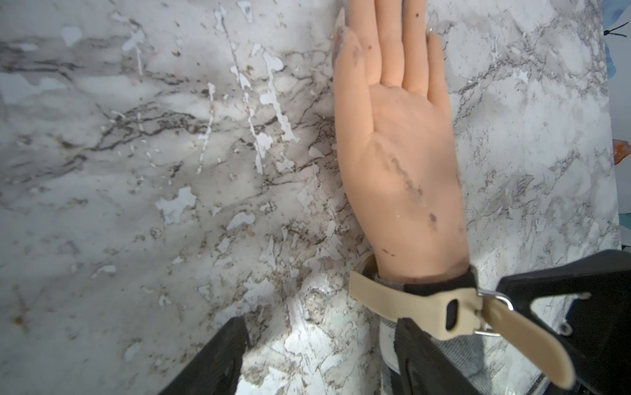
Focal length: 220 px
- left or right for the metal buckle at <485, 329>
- right
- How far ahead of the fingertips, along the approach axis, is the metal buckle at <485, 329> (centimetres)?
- Close to 0.9 centimetres.
